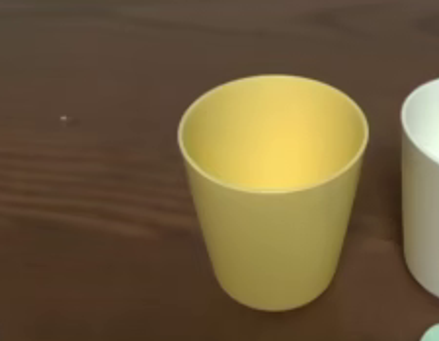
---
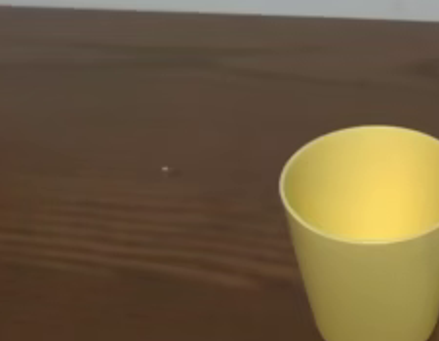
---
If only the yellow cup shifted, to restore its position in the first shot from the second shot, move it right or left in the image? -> Left
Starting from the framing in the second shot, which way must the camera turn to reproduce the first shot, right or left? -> Right
